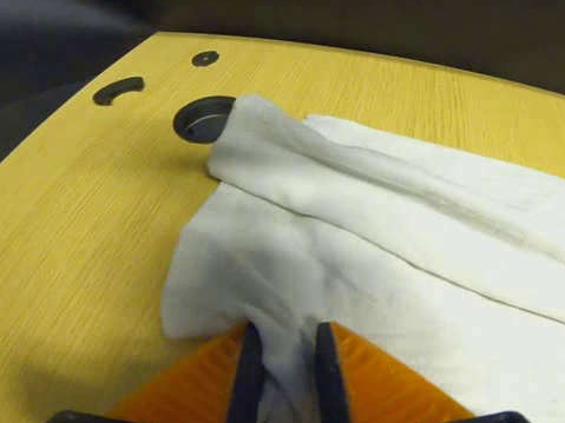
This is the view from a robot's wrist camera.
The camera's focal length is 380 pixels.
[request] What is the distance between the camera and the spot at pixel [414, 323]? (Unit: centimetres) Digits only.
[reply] 14.6
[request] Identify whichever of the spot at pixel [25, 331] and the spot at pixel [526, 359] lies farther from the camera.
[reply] spot at pixel [25, 331]
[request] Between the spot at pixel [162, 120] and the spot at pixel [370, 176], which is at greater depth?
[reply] spot at pixel [162, 120]
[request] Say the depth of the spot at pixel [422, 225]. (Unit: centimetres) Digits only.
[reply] 16.7
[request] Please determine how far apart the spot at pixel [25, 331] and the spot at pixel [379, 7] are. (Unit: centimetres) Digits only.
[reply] 33.2
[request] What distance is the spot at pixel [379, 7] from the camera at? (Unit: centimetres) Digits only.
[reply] 24.1
